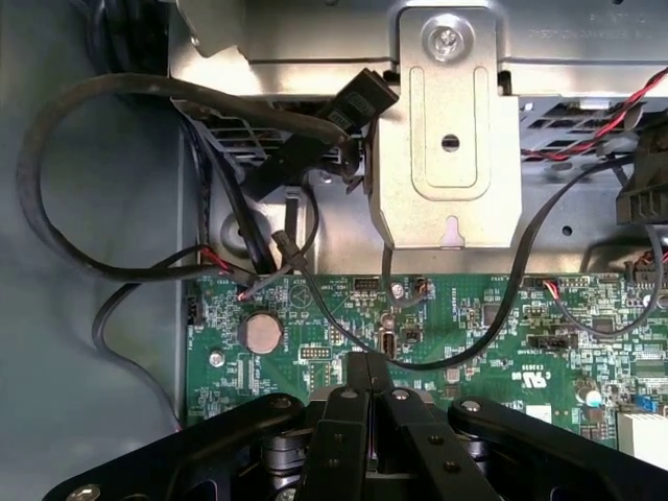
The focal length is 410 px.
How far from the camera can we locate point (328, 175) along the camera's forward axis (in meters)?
0.233

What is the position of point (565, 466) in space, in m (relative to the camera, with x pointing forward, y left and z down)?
(0.081, -0.046, 0.042)

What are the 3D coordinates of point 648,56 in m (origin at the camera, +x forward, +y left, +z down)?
(0.142, -0.110, -0.069)

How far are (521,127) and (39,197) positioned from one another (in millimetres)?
172

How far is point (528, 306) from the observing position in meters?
0.217

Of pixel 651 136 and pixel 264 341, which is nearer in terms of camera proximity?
pixel 651 136

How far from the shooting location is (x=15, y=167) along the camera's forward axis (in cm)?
10.5

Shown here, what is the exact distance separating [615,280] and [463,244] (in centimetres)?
13.5

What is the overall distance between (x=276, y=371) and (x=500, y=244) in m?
0.133

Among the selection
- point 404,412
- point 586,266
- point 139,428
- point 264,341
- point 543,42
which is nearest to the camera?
point 404,412

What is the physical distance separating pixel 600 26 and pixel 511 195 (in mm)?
67

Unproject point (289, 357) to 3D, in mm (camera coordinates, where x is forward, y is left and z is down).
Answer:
(216, 23, 54)

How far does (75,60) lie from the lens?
129 millimetres

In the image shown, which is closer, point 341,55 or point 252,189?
point 341,55

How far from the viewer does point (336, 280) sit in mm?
218

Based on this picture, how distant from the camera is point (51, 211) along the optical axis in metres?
0.120

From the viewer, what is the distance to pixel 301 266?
0.176 metres

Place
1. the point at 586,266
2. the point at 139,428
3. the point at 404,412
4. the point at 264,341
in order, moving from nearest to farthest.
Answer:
1. the point at 404,412
2. the point at 139,428
3. the point at 264,341
4. the point at 586,266

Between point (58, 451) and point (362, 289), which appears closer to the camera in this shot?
point (58, 451)

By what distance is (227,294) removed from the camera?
21.8 cm

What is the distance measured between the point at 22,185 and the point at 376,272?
0.170 meters

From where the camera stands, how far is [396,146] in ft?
0.453

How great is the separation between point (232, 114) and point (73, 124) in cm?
5.2
